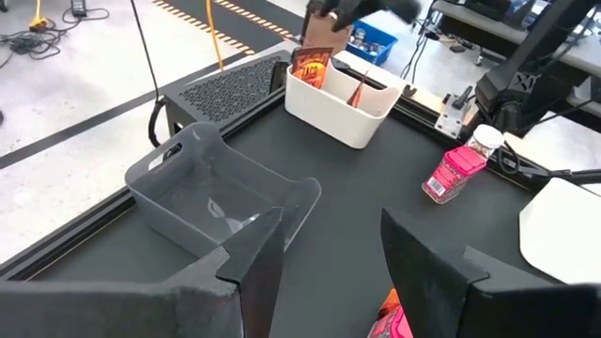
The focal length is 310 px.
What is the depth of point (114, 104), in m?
1.74
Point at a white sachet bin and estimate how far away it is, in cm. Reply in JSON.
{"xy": [315, 104], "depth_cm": 54.4}
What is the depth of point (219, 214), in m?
0.42
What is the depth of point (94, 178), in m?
1.38
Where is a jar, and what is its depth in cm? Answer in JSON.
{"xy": [486, 140], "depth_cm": 49.6}
